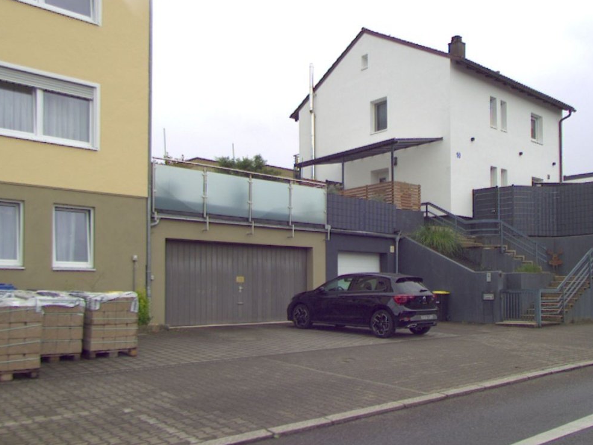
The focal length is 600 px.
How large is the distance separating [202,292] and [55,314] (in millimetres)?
6844

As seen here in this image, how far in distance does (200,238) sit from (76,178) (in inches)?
134

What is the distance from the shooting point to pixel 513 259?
20151 millimetres

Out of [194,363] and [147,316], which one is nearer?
[194,363]

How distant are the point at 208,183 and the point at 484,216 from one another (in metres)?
12.1

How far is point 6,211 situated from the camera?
41.7ft

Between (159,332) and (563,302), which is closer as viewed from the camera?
(159,332)

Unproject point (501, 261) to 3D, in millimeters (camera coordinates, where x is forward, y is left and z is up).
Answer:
(20102, -6971, -1285)

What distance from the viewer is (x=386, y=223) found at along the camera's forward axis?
67.1 feet

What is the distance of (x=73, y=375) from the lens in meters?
8.00

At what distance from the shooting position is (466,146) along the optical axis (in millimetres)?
23294

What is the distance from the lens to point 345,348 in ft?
35.9

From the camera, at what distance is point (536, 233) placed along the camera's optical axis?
2226 cm

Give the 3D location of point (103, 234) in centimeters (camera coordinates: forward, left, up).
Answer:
(1369, 438, -27)

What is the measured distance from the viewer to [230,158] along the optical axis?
2665cm

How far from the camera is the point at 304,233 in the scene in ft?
58.4

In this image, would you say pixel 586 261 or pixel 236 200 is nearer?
pixel 236 200

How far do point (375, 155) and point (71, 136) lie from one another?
14596 mm

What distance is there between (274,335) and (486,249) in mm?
9963

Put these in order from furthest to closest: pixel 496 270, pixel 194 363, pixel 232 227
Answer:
pixel 496 270 → pixel 232 227 → pixel 194 363

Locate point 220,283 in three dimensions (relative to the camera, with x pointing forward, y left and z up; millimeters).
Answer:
(16077, 2045, -1599)

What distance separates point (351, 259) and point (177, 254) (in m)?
6.42

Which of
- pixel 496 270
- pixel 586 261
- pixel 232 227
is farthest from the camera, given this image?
pixel 586 261
